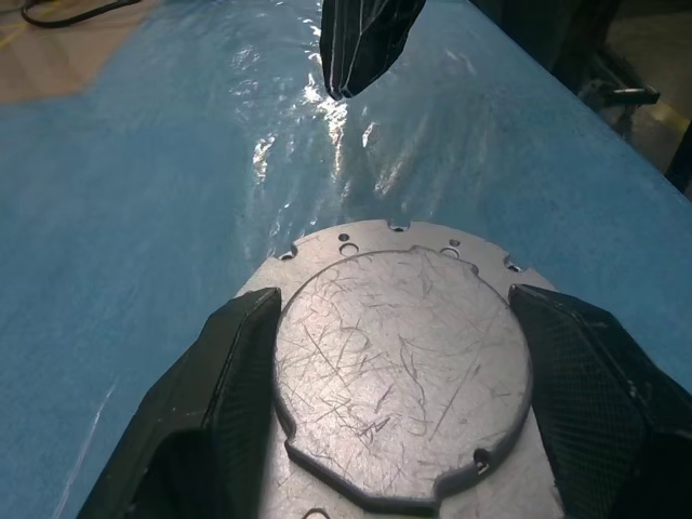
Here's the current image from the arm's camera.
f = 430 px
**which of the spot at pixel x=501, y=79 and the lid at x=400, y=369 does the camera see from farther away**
spot at pixel x=501, y=79

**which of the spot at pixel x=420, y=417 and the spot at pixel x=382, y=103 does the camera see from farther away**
spot at pixel x=382, y=103

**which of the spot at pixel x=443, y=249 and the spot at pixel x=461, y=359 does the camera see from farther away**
spot at pixel x=443, y=249

